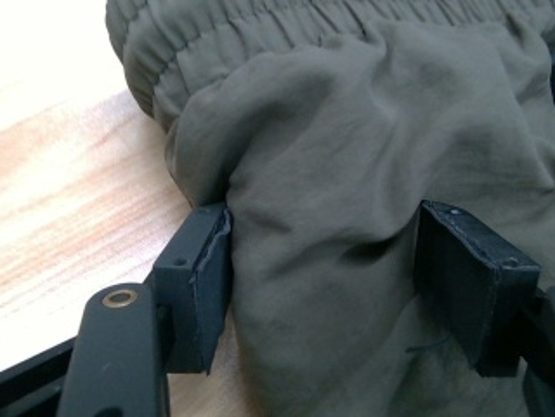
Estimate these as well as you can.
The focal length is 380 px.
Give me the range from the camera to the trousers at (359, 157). 8.6 cm.
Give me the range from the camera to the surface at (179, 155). 9.2 cm.
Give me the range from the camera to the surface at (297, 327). 8.5 cm.
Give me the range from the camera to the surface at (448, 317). 8.2 cm.
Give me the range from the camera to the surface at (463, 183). 9.6 cm.
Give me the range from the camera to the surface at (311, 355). 8.5 cm.
